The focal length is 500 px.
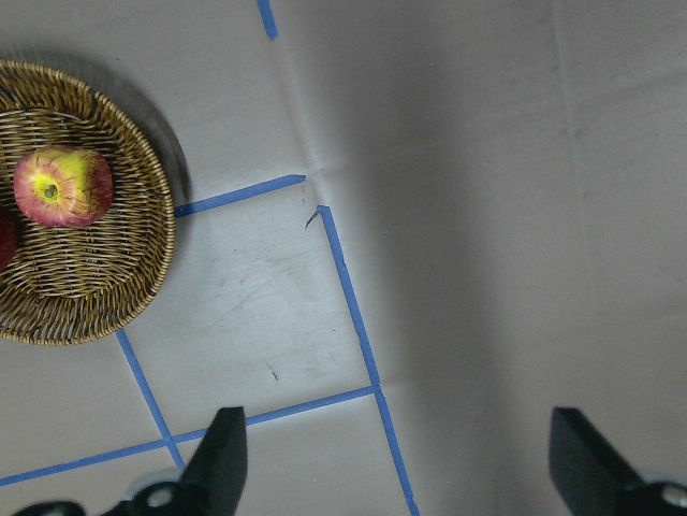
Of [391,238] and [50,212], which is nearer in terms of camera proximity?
[50,212]

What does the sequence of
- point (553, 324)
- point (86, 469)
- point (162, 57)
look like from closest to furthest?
1. point (162, 57)
2. point (553, 324)
3. point (86, 469)

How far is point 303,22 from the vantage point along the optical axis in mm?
426

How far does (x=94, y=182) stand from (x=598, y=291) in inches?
19.06

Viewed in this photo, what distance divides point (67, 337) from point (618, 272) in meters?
0.542

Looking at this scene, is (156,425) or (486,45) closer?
(486,45)

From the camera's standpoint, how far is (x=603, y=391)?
53.5 centimetres

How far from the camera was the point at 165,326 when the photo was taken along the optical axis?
1.648ft

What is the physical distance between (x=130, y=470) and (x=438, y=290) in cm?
39.3

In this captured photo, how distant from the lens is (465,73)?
17.39 inches

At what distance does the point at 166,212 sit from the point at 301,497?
0.355m

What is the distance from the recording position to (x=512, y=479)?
0.565 m

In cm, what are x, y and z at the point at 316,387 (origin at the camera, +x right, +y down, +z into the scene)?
(-3.4, 13.8, 52.6)

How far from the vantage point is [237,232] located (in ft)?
1.563

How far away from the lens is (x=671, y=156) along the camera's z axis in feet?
1.537

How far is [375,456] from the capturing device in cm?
55.2

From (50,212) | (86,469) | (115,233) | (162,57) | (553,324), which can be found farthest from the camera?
(86,469)

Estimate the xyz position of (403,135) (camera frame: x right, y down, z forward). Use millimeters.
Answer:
(50, -111, 455)

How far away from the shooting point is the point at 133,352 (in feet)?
1.672

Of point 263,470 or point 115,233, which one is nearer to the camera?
point 115,233

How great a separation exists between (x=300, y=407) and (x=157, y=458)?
0.170 metres

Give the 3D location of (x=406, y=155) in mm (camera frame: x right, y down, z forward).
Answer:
(54, -94, 460)

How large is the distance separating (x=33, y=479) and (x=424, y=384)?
1.466 ft
